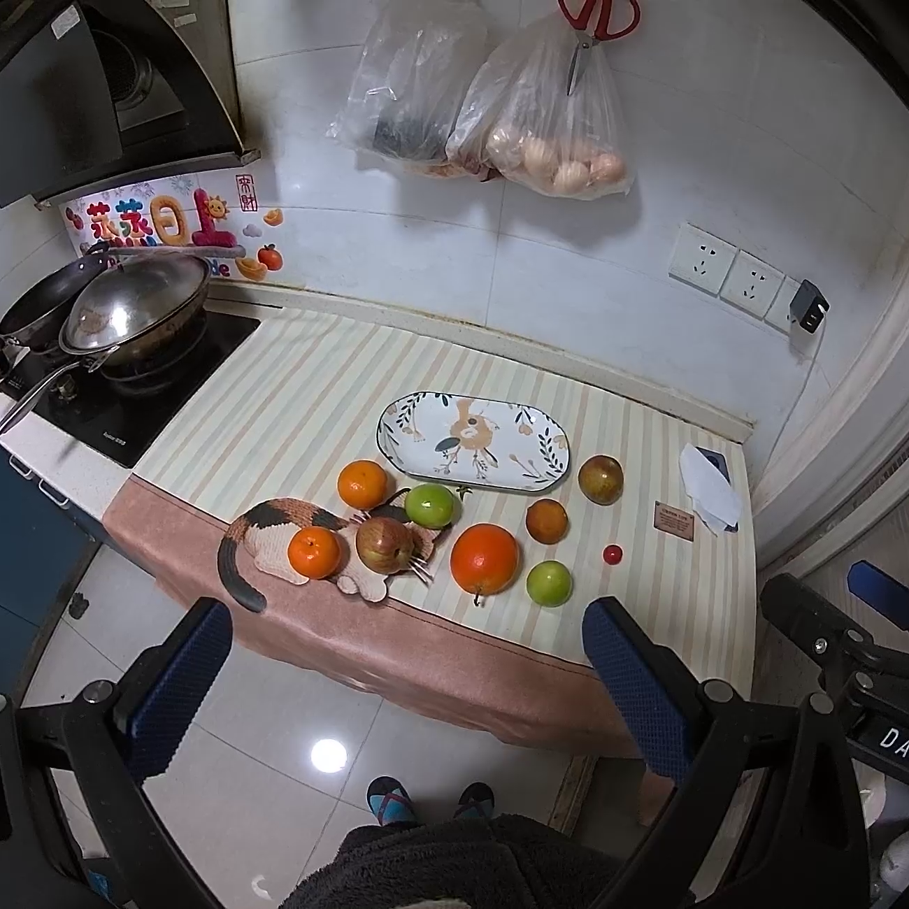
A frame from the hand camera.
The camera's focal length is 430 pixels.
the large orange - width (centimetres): 7.8
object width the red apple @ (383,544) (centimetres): 7.1
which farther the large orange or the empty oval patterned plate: empty oval patterned plate
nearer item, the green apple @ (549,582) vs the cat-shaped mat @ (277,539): green apple
